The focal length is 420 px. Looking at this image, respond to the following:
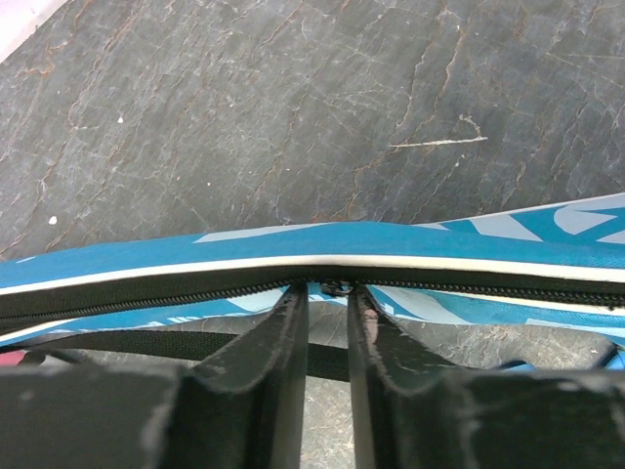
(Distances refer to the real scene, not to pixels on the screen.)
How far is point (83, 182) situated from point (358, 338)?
1.077 ft

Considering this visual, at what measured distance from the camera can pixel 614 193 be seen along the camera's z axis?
0.809 feet

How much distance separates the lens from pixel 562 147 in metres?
0.28

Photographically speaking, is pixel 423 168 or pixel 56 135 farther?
pixel 56 135

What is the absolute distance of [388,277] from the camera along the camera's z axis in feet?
0.40

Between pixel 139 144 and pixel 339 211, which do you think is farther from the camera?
pixel 139 144

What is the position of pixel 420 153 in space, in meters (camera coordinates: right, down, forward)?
(0.077, -0.058, 0.299)

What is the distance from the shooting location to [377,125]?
307mm

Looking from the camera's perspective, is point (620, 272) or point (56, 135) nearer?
point (620, 272)

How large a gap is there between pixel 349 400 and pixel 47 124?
1.086ft

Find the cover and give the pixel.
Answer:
(498, 239)

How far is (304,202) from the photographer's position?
1.021ft

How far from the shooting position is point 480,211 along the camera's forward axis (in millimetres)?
285

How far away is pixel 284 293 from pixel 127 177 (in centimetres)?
26.2

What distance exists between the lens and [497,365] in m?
0.27

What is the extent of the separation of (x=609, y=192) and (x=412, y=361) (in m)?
0.27

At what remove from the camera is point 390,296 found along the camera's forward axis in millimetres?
132

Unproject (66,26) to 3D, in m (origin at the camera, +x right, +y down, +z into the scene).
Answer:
(-0.211, -0.179, 0.372)
